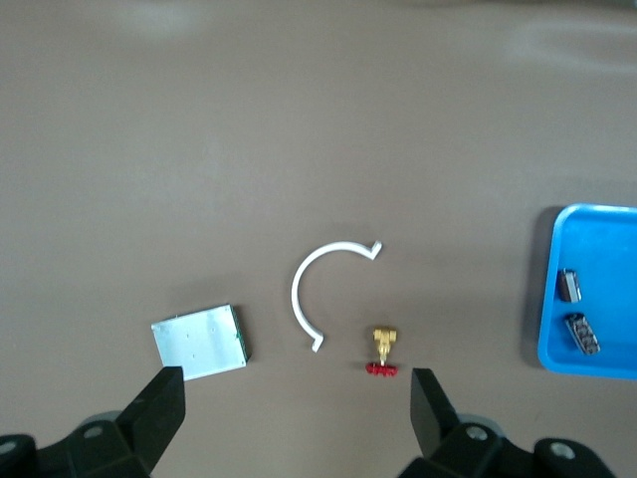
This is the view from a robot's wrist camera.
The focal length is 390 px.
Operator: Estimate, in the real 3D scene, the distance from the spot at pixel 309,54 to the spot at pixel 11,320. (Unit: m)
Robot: About 0.658 m
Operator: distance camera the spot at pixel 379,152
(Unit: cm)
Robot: About 60.8 cm
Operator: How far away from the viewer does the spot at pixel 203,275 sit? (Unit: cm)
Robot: About 63.0 cm
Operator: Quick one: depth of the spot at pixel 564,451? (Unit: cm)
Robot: About 9.4 cm
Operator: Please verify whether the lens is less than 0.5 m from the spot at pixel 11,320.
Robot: No
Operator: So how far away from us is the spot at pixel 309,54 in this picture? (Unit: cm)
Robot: About 60.0 cm
